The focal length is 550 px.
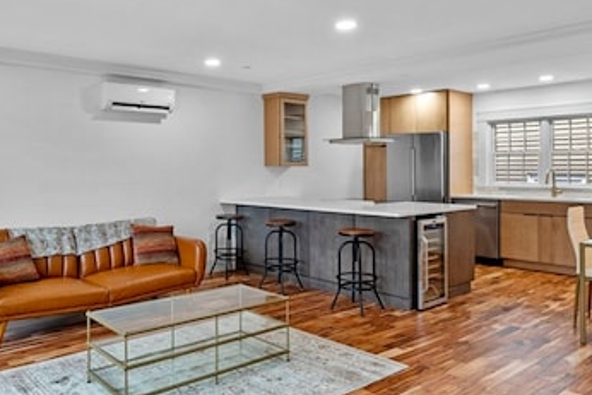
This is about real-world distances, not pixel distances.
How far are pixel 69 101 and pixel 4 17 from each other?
1610mm

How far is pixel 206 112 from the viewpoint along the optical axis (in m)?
6.78

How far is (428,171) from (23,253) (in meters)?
5.51

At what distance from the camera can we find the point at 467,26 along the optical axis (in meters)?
4.54

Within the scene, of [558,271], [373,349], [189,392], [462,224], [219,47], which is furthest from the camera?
[558,271]

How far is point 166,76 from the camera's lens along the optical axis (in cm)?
623

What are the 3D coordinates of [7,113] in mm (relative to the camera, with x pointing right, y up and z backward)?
(-2791, 813, -5023)

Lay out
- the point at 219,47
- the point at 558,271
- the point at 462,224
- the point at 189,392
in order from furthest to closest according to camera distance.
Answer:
the point at 558,271, the point at 462,224, the point at 219,47, the point at 189,392

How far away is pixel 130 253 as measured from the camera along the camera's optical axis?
5418 mm

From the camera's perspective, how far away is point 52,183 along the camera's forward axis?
211 inches

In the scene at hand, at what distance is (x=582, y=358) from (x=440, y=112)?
14.7ft

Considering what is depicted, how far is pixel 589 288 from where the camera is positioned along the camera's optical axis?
5.23 metres

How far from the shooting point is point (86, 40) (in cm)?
464

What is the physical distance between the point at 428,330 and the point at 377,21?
8.25 ft

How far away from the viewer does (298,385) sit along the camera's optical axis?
11.2ft

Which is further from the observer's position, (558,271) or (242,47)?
(558,271)

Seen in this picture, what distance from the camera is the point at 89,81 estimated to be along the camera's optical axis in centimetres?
563

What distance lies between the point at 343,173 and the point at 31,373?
19.3 feet

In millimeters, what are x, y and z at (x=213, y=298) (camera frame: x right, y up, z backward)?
(-615, -732, -3967)

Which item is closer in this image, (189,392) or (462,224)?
(189,392)

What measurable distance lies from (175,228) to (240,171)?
1.25m

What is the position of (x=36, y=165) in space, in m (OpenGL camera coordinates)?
(-2.60, 0.33, -5.24)

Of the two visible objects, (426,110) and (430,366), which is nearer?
(430,366)
